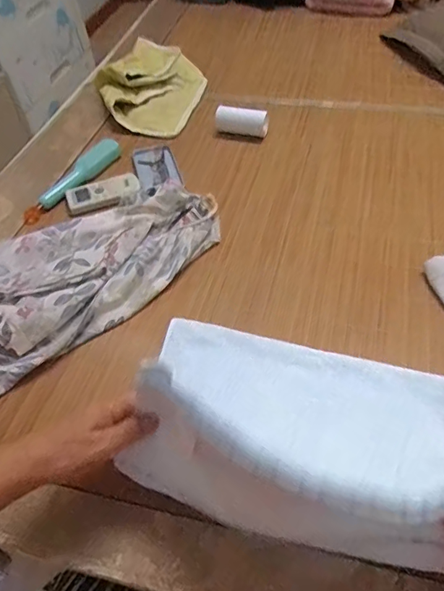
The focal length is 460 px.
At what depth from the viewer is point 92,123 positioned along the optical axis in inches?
41.82

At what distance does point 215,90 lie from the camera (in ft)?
3.501

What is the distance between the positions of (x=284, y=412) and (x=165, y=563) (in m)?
0.190

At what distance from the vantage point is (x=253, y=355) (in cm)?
56.3

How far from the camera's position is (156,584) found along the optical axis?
42.4 centimetres

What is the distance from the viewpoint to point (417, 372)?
0.529m

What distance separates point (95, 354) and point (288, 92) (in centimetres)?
76.3

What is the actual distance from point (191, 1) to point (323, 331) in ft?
4.490

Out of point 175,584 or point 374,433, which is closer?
point 175,584

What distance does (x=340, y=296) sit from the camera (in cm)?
63.3

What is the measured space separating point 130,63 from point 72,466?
99.8 cm

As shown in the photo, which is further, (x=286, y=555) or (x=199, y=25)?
(x=199, y=25)

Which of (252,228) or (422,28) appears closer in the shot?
(252,228)

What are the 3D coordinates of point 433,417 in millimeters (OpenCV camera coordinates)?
(226, 130, 490)

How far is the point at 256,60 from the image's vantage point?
1.157 m

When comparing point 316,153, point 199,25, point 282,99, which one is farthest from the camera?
point 199,25

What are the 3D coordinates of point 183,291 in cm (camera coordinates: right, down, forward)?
(-5.4, -0.6, 65.2)

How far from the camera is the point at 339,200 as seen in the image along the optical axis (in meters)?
0.770

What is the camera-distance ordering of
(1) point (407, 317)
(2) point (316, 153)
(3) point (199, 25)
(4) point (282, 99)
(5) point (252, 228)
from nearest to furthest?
(1) point (407, 317) < (5) point (252, 228) < (2) point (316, 153) < (4) point (282, 99) < (3) point (199, 25)

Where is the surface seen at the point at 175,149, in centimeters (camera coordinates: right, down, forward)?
(-9.2, -29.0, 90.7)

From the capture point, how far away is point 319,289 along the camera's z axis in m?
0.643

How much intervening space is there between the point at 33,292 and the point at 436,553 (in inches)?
20.76

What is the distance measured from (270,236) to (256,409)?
298 millimetres
